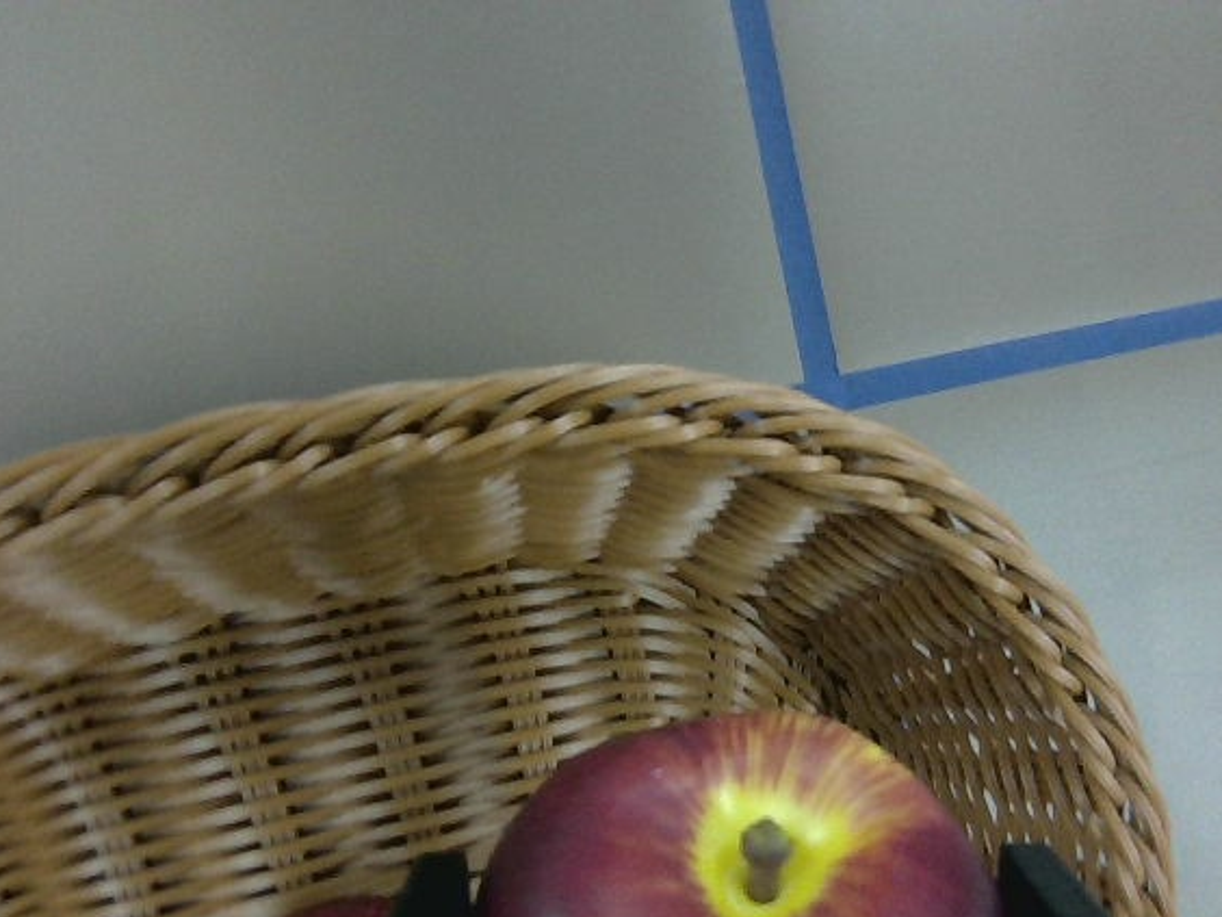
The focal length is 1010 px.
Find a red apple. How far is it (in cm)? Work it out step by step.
Location: (733, 876)
Edge pixels: (486, 875), (989, 875)
Apparent span = 989 − 486 = 503 px
True span ≈ 7.0 cm
Depth = focal length × true span / apparent span = 1010 × 7.0 / 503 = 14.1 cm
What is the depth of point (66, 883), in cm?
22.6
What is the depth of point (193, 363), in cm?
23.9
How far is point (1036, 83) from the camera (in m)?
0.279
